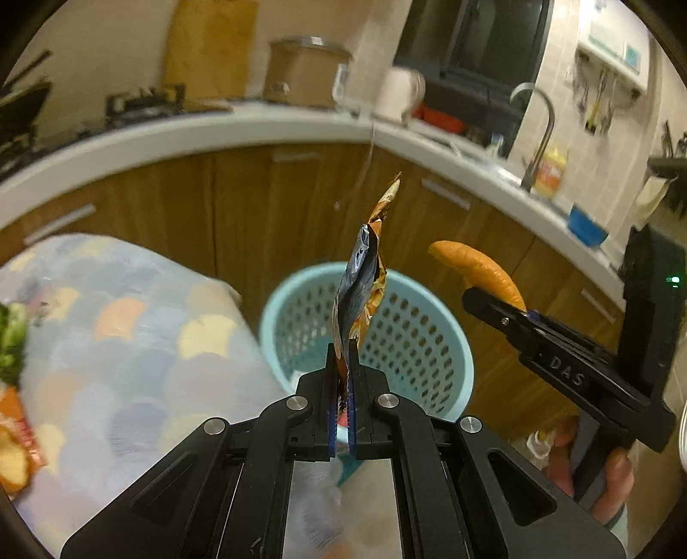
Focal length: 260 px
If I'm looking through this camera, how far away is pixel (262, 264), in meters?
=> 0.676 m
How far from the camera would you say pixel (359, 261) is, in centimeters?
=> 10.3 cm
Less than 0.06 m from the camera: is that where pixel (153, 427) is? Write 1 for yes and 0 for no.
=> 0
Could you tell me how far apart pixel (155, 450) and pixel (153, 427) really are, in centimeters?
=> 1.7 cm
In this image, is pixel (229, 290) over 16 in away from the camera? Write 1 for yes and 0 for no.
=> 0
